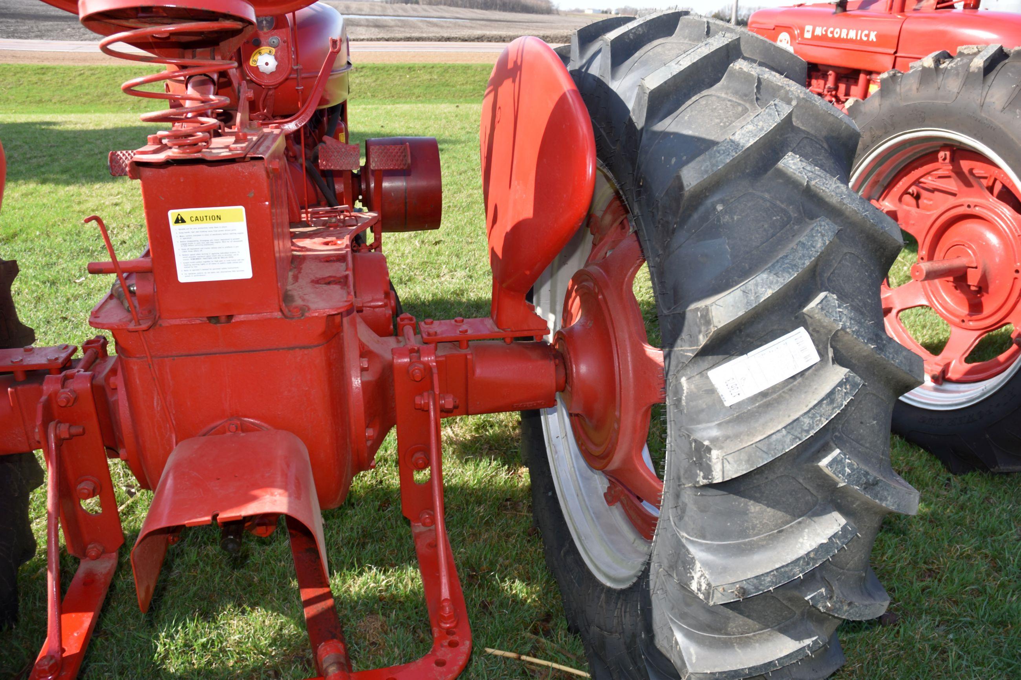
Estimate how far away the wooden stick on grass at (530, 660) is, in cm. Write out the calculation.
Edges: (484, 648), (589, 674)
Actual size ≈ 31.2 cm
Apparent size = √((589 − 484)² + (674 − 648)²) = 108 px
Focal length ≈ 730 px
Depth = focal length × actual size ÷ apparent size = 730 × 31.2 ÷ 108 = 210.9 cm
